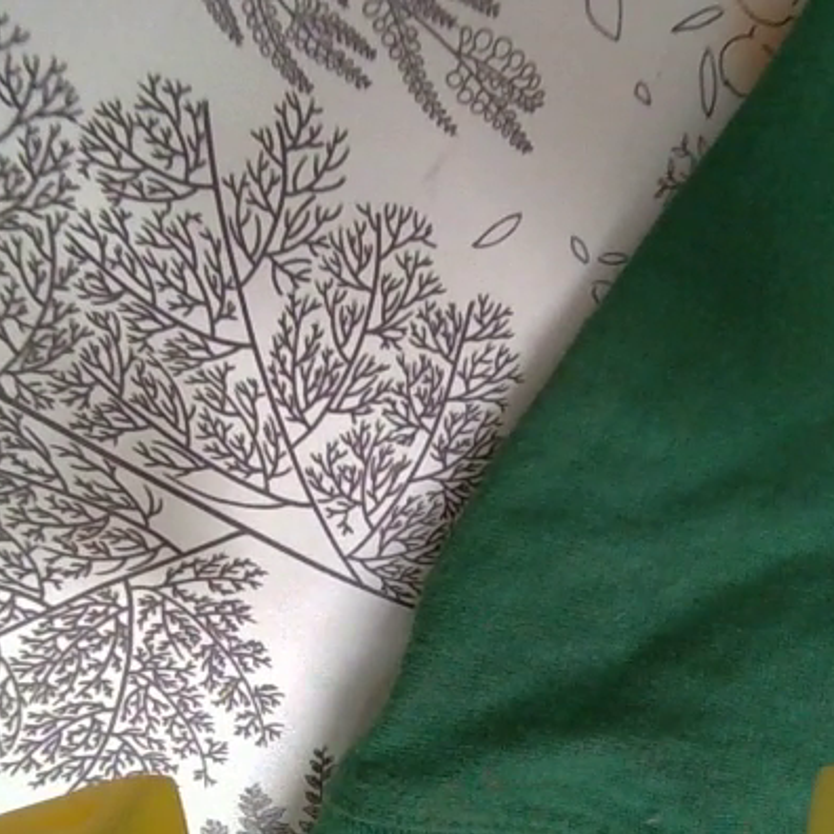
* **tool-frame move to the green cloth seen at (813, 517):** right by 47 mm; up by 18 mm; forward by 38 mm
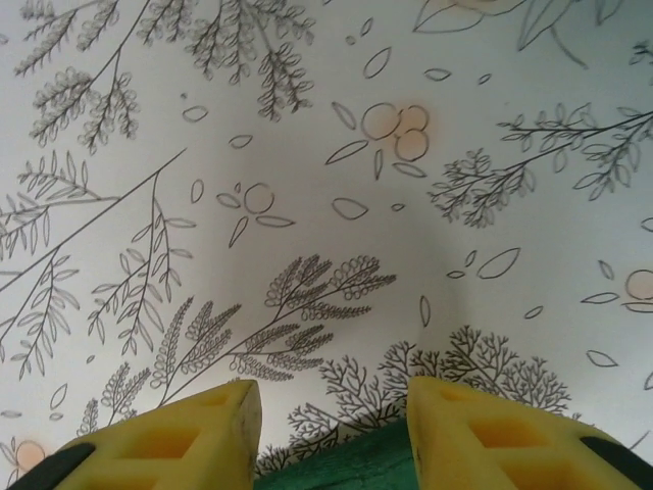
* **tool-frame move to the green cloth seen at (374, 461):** right by 10 mm; down by 19 mm; back by 3 mm
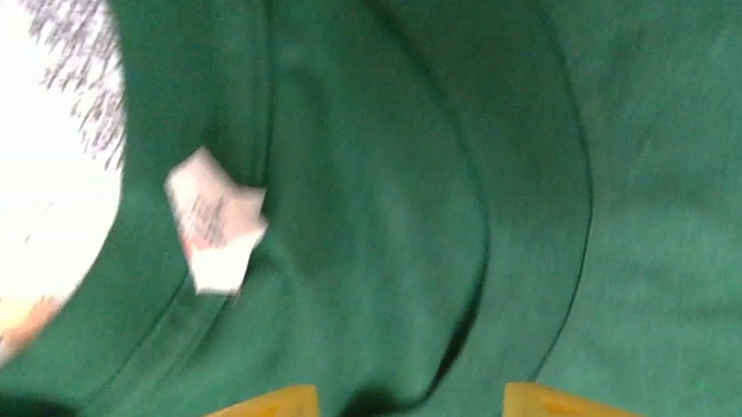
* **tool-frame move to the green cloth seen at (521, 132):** right by 25 mm; up by 41 mm; forward by 41 mm
